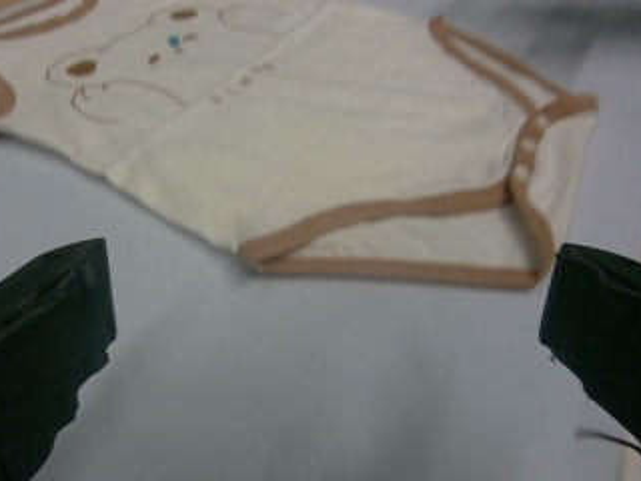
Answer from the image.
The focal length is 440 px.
Tell me which of the bodysuit located at (x=313, y=141) and the spot at (x=375, y=285) sits nearer to the lens.
Answer:
The spot at (x=375, y=285).
Tell me which of the spot at (x=573, y=125) and the spot at (x=535, y=317) sits nearer to the lens.
Answer:
The spot at (x=535, y=317).
Tell me which of the spot at (x=333, y=277) and the spot at (x=587, y=67) sits nearer to the lens.
Answer:
The spot at (x=333, y=277).
